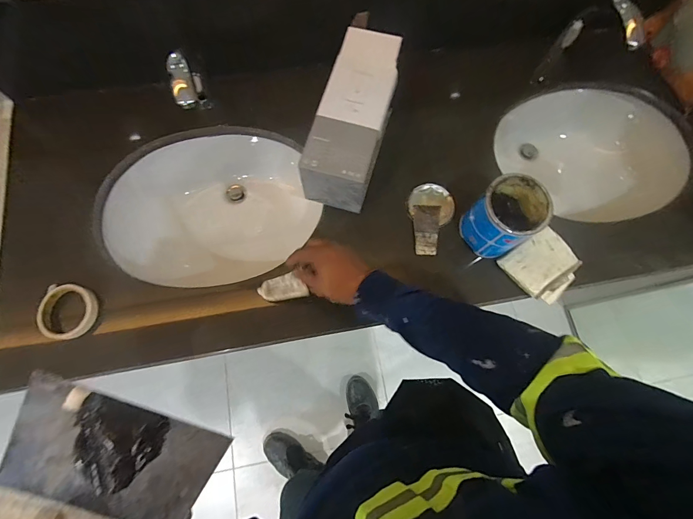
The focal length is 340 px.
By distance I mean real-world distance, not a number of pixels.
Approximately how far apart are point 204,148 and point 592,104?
3.195ft

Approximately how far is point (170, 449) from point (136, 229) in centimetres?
73.6

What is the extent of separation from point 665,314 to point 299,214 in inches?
82.31

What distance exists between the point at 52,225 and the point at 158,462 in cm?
68.8

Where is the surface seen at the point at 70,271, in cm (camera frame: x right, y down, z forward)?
(-53.8, 2.3, 65.9)

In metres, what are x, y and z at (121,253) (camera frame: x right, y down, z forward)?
(-0.505, -0.013, 0.759)

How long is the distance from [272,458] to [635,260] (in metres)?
1.29

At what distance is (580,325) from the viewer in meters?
1.44

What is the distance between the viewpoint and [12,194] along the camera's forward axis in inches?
25.82

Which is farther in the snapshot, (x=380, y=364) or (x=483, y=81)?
(x=380, y=364)

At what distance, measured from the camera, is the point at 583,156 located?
88.7 centimetres

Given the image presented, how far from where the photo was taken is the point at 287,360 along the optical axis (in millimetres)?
1389

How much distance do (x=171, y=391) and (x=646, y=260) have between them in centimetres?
154.1

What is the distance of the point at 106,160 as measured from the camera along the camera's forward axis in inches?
28.94

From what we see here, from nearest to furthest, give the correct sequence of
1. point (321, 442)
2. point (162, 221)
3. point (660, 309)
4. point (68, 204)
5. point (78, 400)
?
1. point (78, 400)
2. point (68, 204)
3. point (162, 221)
4. point (321, 442)
5. point (660, 309)

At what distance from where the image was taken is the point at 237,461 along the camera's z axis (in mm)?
1264

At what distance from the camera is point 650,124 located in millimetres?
782

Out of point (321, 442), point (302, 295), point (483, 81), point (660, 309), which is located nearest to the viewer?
point (302, 295)

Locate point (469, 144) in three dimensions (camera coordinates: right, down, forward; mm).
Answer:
(274, -255, 751)

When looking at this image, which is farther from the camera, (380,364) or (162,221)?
(380,364)

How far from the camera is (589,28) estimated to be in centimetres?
79.1

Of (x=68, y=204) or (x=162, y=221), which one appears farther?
(x=162, y=221)

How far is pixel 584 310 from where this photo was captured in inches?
55.57
